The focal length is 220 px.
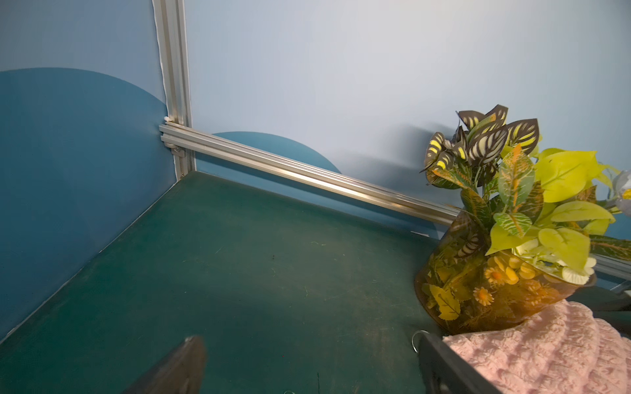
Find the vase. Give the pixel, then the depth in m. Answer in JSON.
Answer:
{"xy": [478, 294], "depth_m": 0.307}

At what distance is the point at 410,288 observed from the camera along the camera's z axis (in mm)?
401

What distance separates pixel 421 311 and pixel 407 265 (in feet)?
0.300

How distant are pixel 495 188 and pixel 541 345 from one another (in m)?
0.199

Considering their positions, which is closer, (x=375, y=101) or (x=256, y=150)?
(x=375, y=101)

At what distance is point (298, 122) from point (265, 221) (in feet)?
0.648

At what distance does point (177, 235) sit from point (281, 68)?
0.325 metres

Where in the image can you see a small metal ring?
[414, 341]

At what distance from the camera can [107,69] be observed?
1.025 feet

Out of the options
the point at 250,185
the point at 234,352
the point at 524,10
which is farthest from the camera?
the point at 250,185

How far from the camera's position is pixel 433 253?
390 millimetres

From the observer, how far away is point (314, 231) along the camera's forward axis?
1.459ft

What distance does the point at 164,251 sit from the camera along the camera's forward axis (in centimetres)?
33.4

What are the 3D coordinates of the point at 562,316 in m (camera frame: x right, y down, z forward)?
(0.365, 0.137, 0.318)

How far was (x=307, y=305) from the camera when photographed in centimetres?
32.7

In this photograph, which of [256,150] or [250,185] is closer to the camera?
[256,150]

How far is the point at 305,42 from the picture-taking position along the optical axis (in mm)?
372

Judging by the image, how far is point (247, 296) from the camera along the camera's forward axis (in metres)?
0.315

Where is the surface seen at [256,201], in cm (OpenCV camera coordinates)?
(-11.7, -2.4, 46.8)
